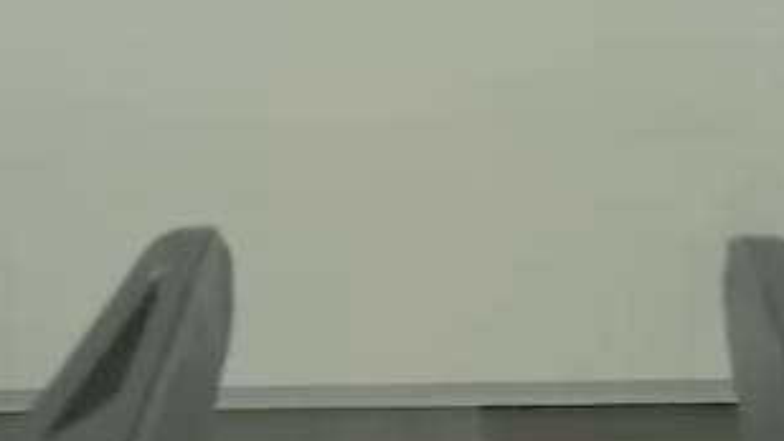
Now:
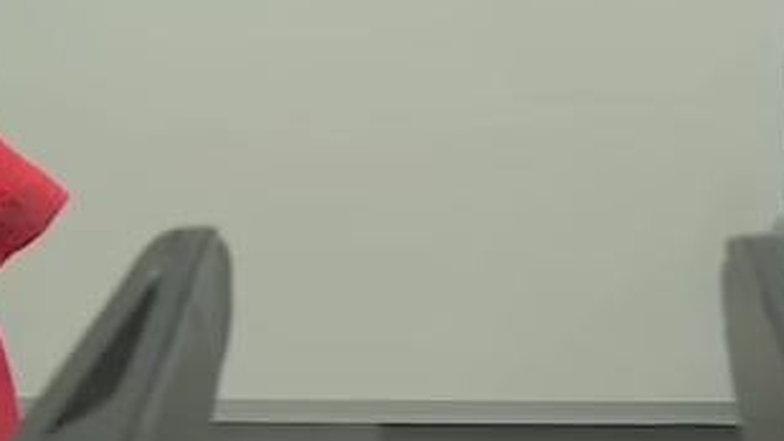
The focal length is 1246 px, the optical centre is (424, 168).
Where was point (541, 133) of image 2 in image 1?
[644, 99]
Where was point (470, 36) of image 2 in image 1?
[565, 0]
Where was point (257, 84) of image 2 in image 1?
[342, 60]
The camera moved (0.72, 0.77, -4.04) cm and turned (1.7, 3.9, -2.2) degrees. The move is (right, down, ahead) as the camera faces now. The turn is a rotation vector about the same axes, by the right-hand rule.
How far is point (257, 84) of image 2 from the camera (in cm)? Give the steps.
Match in image 1: (342, 60)
Lens distortion: small
Without the rotation = (342, 60) rotated by (-1.7, -3.9, 2.2) degrees = (260, 92)
Disparity in y = 92 - 84 = 8 px, too small to triangulate
Estimated depth ≈ 85.9 cm
